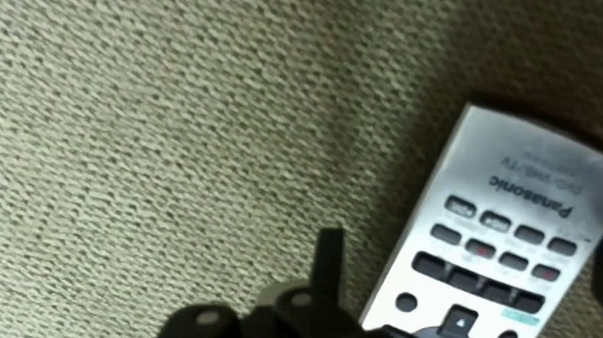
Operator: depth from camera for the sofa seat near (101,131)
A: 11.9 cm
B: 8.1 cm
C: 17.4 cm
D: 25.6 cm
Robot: C
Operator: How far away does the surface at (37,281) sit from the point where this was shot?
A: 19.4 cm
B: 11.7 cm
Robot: A
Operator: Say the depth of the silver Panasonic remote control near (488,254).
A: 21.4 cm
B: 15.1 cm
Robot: B
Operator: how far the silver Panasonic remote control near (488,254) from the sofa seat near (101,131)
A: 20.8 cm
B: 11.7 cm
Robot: B
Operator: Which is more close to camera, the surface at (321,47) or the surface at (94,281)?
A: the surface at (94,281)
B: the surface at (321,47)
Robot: B
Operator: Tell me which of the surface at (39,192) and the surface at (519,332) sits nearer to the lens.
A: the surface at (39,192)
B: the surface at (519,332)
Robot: B
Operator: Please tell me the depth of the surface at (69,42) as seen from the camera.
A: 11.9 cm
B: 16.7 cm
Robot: B
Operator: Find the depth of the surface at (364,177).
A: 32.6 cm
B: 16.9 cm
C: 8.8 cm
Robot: B
